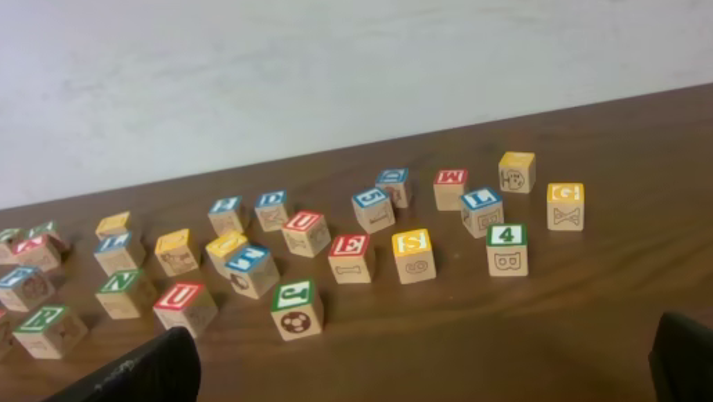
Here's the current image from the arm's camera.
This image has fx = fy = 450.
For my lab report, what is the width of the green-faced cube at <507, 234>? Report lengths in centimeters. About 2.9cm.
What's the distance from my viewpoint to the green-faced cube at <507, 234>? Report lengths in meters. About 0.349m.
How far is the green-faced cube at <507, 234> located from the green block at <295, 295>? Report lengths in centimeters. About 16.6cm.
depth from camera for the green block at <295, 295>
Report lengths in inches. About 13.0in.
